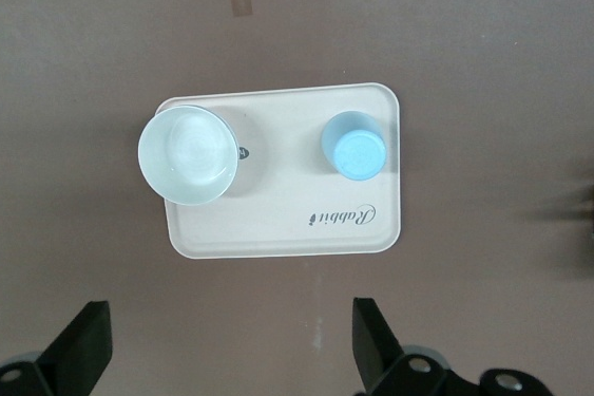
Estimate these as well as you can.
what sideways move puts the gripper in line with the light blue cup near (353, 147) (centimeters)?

It's 11 centimeters to the right.

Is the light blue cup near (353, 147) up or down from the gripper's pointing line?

Move up.

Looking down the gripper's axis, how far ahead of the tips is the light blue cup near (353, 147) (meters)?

Approximately 0.27 meters.

